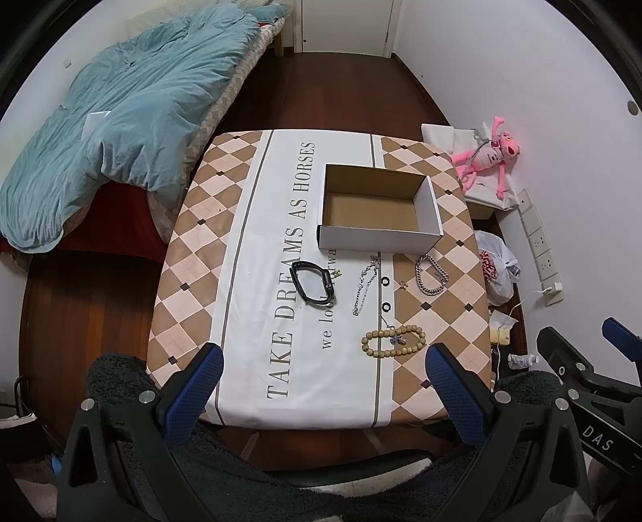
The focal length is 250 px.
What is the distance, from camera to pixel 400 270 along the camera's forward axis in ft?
1.245

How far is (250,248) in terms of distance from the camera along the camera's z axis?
383 millimetres

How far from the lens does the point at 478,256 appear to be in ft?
1.292

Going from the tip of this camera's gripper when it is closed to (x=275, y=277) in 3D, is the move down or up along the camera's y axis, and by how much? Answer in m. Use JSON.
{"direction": "up", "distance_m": 0.028}

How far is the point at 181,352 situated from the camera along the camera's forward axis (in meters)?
0.317

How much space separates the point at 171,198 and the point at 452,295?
0.574 meters

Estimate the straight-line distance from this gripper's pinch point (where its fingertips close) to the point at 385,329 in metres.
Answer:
0.231

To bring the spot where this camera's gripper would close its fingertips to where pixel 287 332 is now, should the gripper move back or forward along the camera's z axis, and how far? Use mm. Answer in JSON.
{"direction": "forward", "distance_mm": 208}

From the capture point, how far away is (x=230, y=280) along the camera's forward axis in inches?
14.27

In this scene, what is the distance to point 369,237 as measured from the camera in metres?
0.343

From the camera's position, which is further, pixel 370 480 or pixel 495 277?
pixel 495 277

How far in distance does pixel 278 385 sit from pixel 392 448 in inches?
25.04

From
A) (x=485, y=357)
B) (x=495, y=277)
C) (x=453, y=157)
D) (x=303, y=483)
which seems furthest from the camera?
(x=453, y=157)

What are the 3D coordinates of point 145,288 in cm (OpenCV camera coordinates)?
(-72.7, 6.4, 81.9)

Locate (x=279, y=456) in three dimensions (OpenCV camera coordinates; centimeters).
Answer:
(-13.7, 58.5, 62.2)

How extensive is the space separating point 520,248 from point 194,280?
3.486 feet

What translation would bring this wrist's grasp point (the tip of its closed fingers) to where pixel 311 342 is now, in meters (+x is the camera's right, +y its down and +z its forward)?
(-0.014, 0.062, 0.205)

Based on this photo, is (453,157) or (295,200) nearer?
(295,200)

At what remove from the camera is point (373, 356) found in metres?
0.329

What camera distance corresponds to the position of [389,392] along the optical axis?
31.1 cm

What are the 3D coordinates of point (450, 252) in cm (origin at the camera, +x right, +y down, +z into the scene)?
(22.5, -3.7, 39.4)

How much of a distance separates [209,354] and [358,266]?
306 mm

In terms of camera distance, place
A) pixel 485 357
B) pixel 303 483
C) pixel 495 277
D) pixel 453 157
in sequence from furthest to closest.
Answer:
pixel 453 157
pixel 495 277
pixel 485 357
pixel 303 483

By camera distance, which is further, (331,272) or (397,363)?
(331,272)

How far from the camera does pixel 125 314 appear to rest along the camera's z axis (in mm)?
773

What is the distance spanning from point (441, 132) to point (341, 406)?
1.109m

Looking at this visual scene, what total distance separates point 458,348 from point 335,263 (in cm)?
24.0
